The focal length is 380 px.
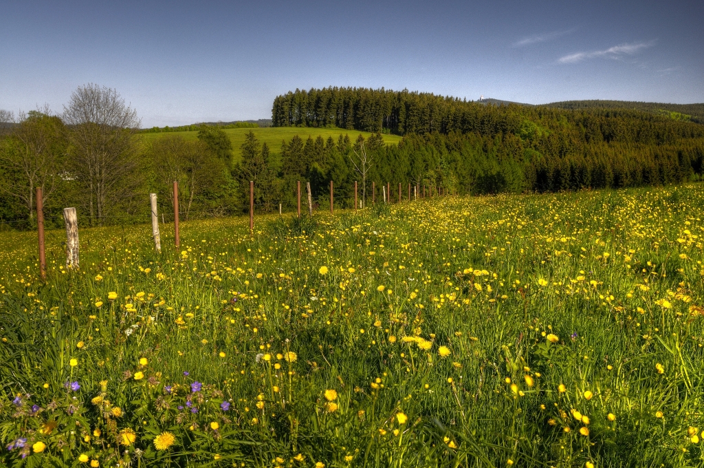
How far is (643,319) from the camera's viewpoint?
11.5 feet

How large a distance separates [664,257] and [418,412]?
5376 mm

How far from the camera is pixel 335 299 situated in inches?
145

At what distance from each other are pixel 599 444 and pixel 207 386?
6.84 ft

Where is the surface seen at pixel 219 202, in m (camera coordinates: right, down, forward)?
(-19.33, -4.57, 55.03)

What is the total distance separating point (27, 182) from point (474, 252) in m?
42.1

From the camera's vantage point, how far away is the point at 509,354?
2.66 meters

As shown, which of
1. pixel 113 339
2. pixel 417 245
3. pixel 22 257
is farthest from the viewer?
pixel 22 257

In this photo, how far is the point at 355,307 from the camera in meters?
3.69

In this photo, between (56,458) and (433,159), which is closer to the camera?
(56,458)

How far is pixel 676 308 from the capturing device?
366 cm

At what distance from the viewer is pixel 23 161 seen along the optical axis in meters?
32.9

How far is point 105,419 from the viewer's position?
194cm

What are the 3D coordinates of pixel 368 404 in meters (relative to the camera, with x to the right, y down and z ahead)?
(0.09, 0.95, 2.09)

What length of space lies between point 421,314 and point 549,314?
1.20 meters

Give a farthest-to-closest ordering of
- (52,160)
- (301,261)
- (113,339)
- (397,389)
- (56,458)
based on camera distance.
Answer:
(52,160) → (301,261) → (113,339) → (397,389) → (56,458)

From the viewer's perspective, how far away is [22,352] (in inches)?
100

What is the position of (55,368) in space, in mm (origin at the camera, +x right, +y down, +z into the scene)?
(-1919, 869, 2438)

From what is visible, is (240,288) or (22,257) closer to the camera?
(240,288)

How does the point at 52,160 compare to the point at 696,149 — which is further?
the point at 696,149

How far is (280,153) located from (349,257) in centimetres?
7441

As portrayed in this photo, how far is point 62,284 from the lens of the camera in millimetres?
4598

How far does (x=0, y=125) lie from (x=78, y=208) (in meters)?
11.3
